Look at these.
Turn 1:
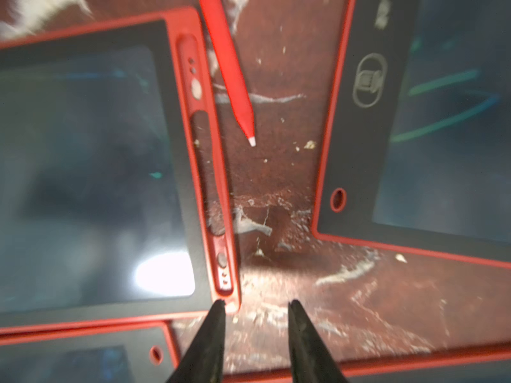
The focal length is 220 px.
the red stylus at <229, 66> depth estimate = 0.101 metres
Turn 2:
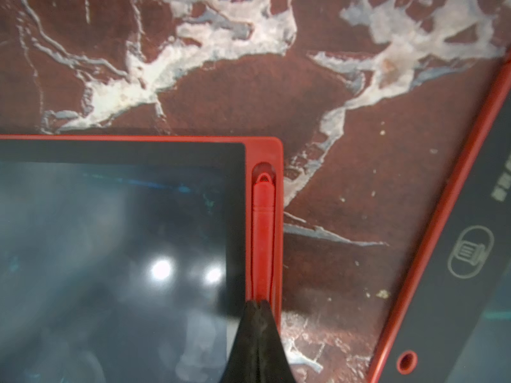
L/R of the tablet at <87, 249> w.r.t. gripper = Left
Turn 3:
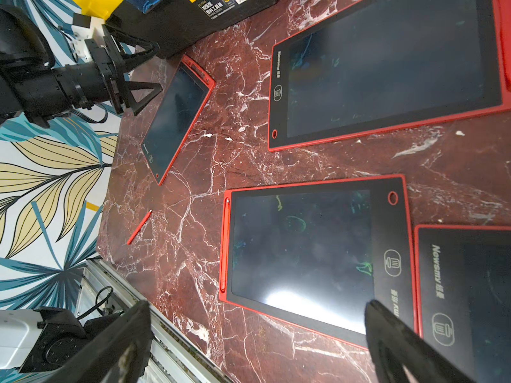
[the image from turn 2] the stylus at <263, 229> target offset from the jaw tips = Right by 0.003 metres, up by 0.032 metres and forward by 0.012 metres
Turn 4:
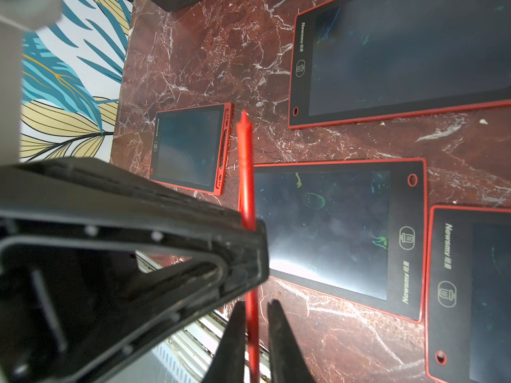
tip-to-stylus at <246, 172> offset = Left by 0.003 metres, up by 0.062 metres and back by 0.001 metres
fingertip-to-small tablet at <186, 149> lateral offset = Left by 0.133 metres
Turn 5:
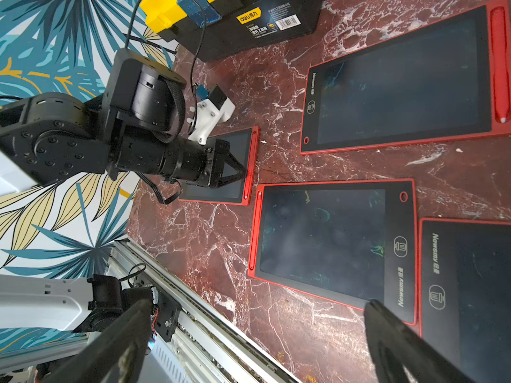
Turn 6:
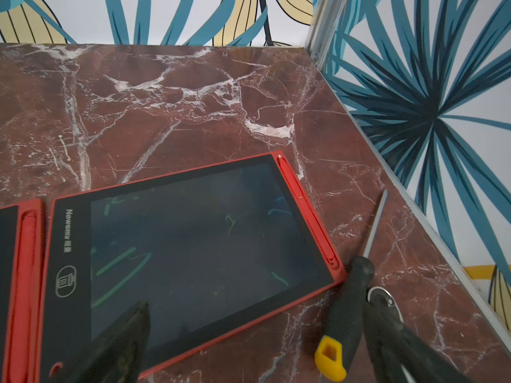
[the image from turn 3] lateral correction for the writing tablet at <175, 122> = Left by 0.166 metres
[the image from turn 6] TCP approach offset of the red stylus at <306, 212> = 0.123 metres
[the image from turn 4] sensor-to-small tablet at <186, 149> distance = 0.407 metres
